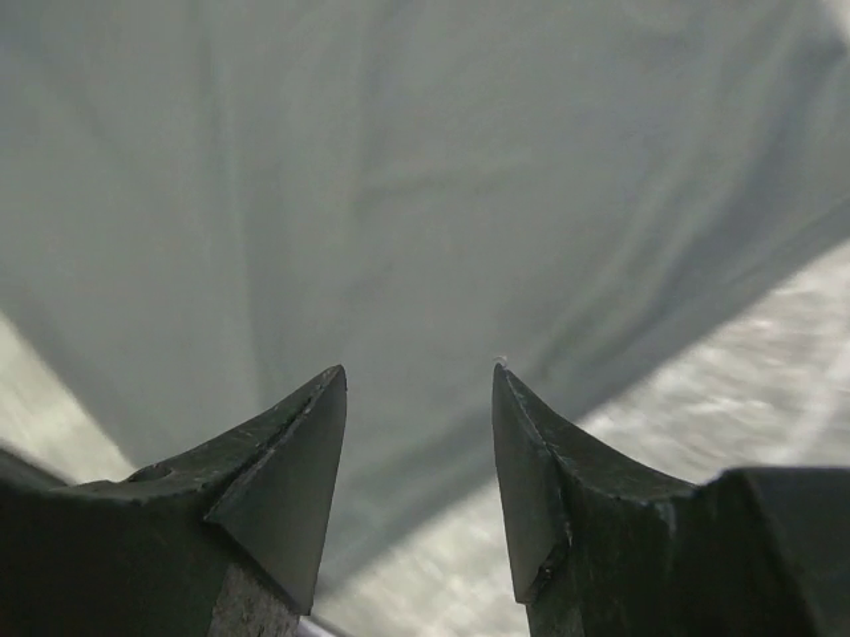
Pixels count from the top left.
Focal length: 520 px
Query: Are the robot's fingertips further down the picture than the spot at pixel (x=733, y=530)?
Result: No.
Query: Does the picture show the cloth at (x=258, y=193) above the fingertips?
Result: Yes.
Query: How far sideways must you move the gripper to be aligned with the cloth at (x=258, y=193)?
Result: For the cloth: 88 millimeters to the left.
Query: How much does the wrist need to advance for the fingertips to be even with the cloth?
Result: 141 millimeters or so.
